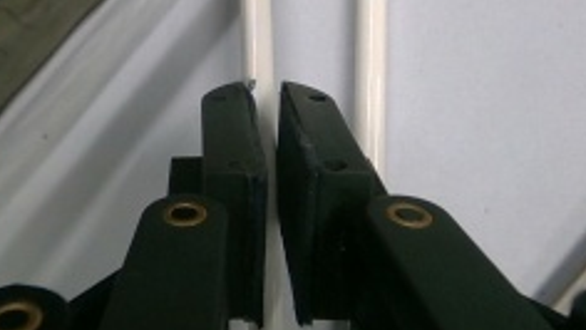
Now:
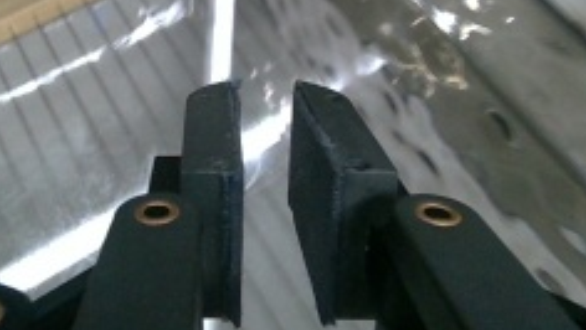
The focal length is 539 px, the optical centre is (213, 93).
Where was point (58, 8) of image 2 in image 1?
out of view
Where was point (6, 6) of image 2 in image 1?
out of view
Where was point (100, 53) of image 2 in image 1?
out of view
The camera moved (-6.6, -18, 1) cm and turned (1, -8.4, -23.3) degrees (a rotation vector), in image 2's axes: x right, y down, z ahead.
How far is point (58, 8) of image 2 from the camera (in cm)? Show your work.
Same point in image 1: out of view, so can't triangulate
Depth by eye ≈ 21.8 cm
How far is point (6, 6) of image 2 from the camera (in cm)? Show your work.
Same point in image 1: out of view, so can't triangulate
Depth by eye ≈ 21.2 cm
